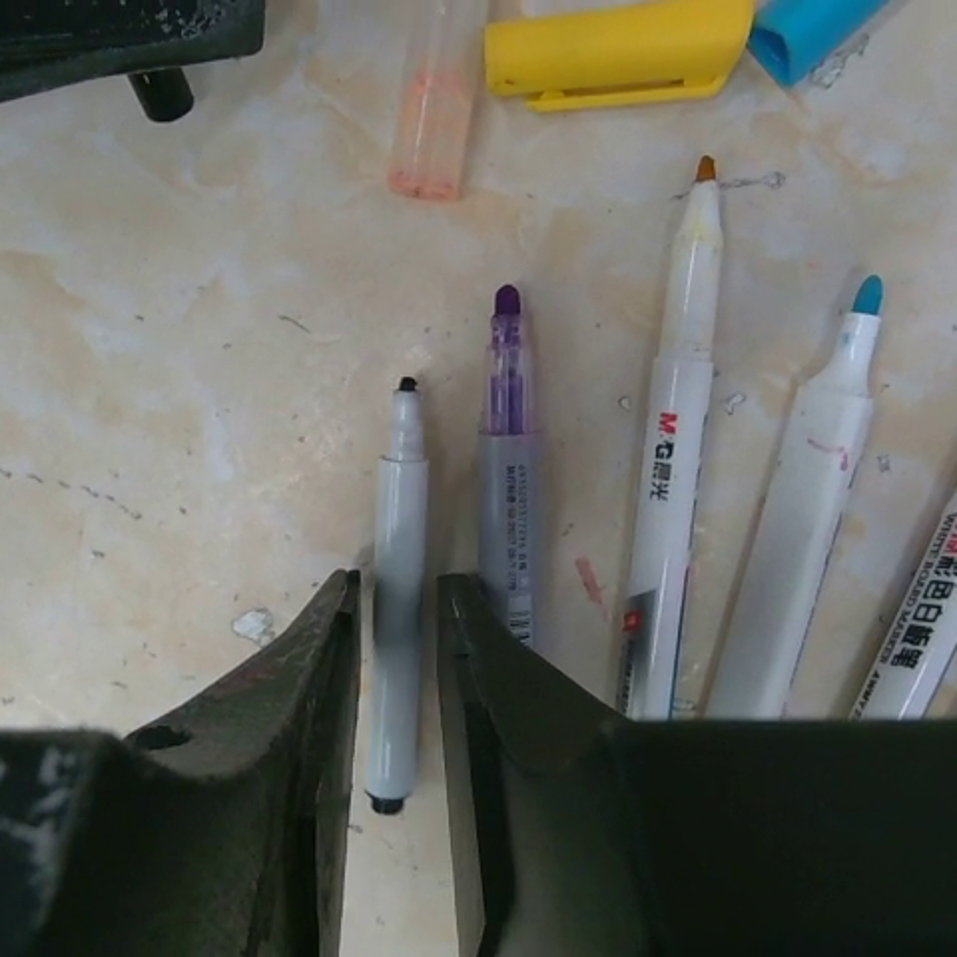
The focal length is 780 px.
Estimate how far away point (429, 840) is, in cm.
16.2
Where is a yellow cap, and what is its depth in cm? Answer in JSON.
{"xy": [658, 50], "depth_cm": 12.2}
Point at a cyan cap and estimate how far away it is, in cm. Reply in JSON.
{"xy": [796, 34], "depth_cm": 11.9}
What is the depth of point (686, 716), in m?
0.15
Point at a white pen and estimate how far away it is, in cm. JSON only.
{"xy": [682, 367], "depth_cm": 13.1}
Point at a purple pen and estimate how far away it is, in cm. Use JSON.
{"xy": [509, 437], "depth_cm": 13.5}
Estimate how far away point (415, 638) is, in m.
0.15
